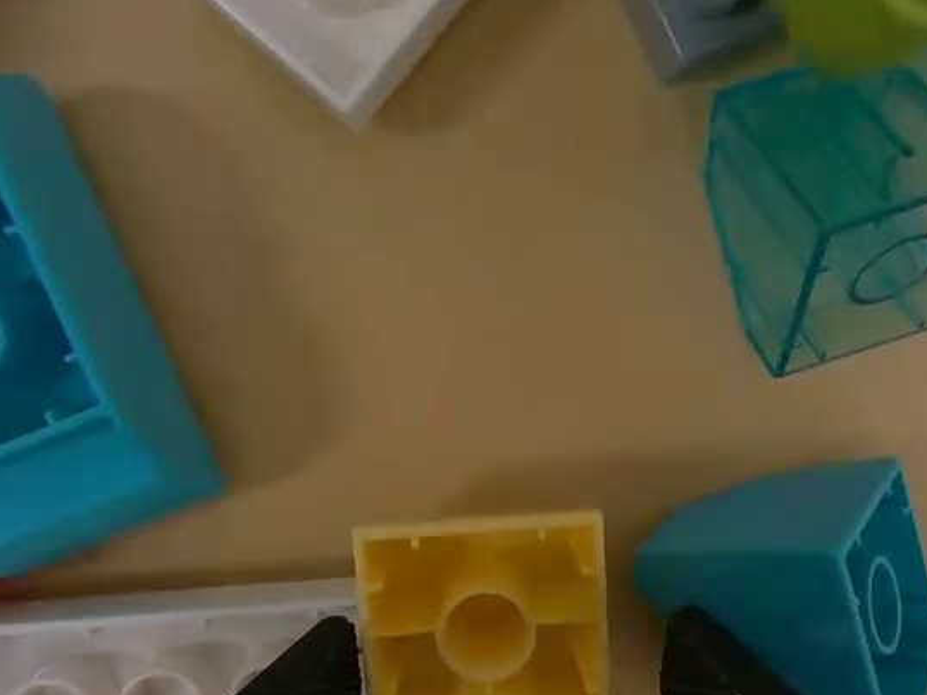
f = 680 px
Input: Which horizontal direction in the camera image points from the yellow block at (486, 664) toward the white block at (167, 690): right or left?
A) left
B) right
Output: A)
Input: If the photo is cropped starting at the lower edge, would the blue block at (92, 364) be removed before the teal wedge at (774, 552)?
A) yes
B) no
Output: B)
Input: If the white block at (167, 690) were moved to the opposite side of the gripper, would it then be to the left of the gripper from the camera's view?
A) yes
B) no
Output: B)
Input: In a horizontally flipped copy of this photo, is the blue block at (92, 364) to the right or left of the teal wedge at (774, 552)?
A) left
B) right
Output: B)
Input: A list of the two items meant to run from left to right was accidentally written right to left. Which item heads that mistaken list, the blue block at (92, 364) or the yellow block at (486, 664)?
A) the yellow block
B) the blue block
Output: A)
